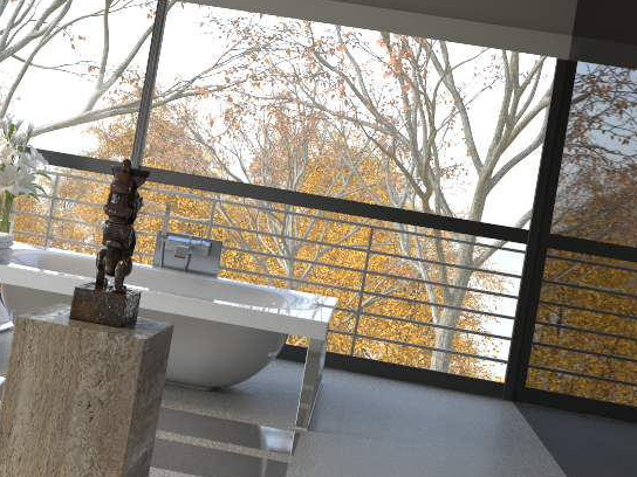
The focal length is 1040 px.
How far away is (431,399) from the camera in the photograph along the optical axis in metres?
6.22

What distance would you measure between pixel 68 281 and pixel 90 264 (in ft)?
3.78

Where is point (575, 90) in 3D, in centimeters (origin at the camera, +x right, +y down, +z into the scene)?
(151, -87, 612)

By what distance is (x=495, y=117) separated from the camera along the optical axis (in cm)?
862

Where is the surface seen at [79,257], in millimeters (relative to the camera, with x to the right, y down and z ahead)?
(-1393, 112, 6008)

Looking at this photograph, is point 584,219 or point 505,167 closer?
point 584,219

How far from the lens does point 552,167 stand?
652 cm

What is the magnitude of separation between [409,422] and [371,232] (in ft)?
15.6

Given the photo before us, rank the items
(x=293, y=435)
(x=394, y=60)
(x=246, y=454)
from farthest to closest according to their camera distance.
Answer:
(x=394, y=60), (x=293, y=435), (x=246, y=454)

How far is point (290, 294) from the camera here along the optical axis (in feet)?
19.3

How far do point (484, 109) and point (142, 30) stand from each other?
9.66 feet

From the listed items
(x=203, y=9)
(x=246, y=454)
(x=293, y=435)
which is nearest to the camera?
(x=246, y=454)

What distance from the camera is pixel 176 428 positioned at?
14.5 feet

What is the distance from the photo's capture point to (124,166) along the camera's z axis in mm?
2328

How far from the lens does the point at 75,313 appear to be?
2.33 metres

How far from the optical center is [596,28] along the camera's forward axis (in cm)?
576

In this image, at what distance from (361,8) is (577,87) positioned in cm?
147

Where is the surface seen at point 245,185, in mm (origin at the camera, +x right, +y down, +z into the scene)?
(-475, -347, 6708)

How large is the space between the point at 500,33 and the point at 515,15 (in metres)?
0.15

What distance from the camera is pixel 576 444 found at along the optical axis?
4.72m

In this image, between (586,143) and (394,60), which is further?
(394,60)

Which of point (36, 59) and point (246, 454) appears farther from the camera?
point (36, 59)

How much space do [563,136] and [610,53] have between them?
3.43 feet
